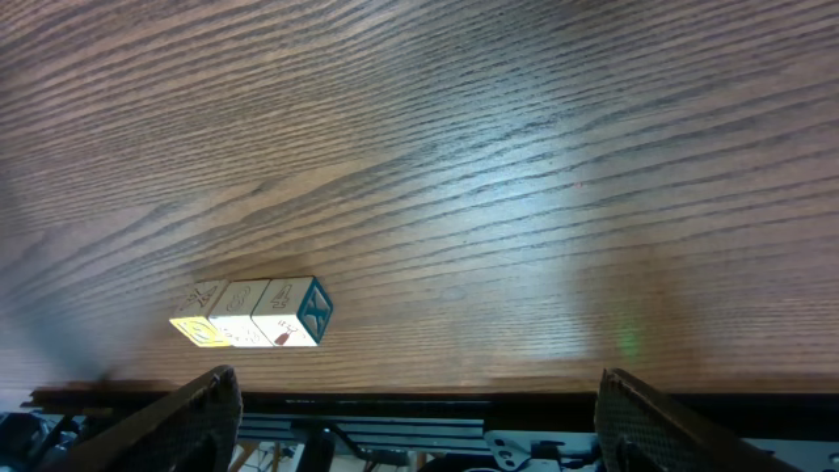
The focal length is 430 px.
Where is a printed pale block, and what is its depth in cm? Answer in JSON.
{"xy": [188, 320], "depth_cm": 25.7}
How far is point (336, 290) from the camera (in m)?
0.258
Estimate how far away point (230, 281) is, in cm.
27.4
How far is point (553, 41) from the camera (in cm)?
14.1
